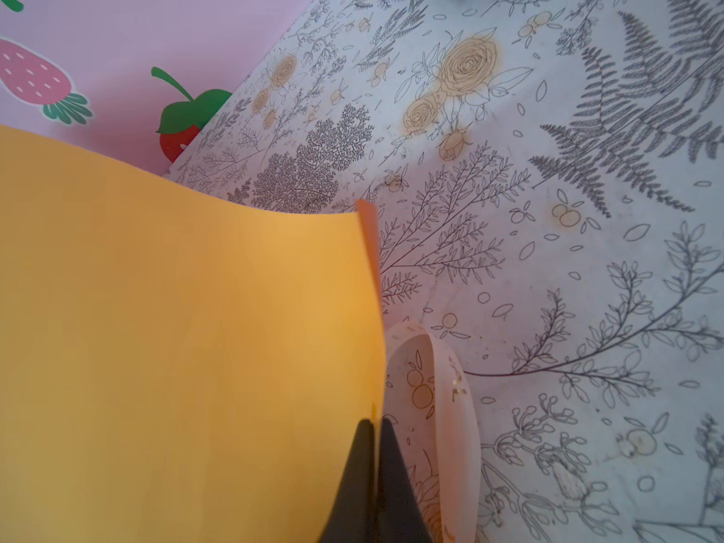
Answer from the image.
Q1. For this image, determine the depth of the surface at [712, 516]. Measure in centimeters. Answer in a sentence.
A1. Looking through the camera, the surface at [712, 516] is about 10.4 centimeters away.

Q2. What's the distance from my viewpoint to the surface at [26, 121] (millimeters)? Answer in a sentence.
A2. The depth of the surface at [26, 121] is 402 millimeters.

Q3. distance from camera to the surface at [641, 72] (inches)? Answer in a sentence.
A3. Relative to the camera, the surface at [641, 72] sits at a depth of 5.7 inches.

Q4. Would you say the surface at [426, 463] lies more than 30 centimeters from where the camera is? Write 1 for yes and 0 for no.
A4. 0

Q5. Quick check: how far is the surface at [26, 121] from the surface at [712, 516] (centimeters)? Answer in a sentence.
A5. The direct distance between the surface at [26, 121] and the surface at [712, 516] works out to 67.8 centimeters.

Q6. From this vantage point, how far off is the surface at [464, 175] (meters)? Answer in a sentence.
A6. In this image, the depth of the surface at [464, 175] is roughly 0.188 meters.

